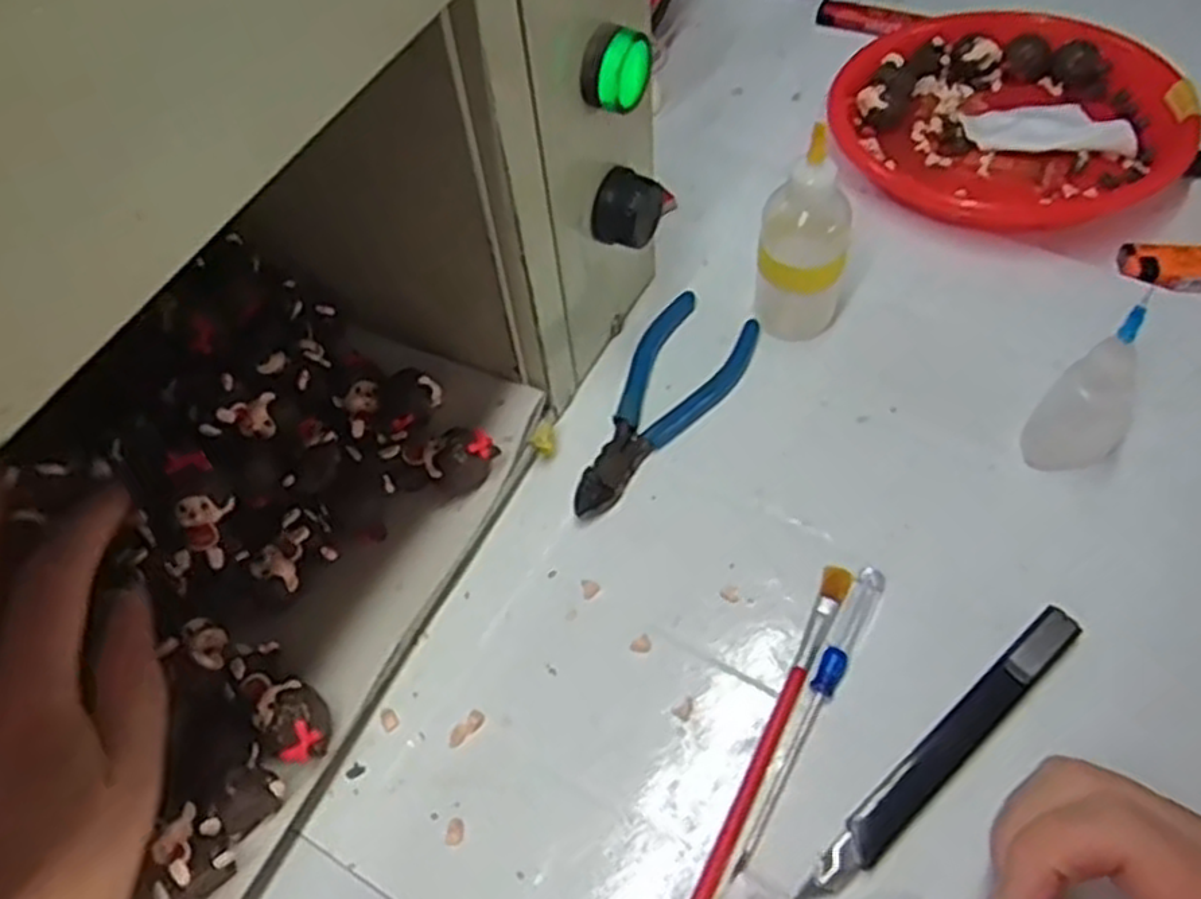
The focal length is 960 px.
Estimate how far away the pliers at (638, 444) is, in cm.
42.9
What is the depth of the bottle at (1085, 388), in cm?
37.3
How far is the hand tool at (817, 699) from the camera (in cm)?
34.6
